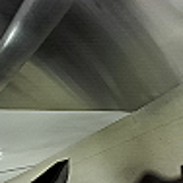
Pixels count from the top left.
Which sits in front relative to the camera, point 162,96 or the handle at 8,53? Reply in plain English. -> The nearer one is the handle at 8,53.
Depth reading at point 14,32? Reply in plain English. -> Roughly 17.1 cm from the viewpoint.
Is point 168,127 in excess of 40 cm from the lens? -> yes
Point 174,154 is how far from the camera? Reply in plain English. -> That's 79.7 cm.
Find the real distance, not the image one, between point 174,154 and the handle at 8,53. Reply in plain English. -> It comes to 83.9 cm.
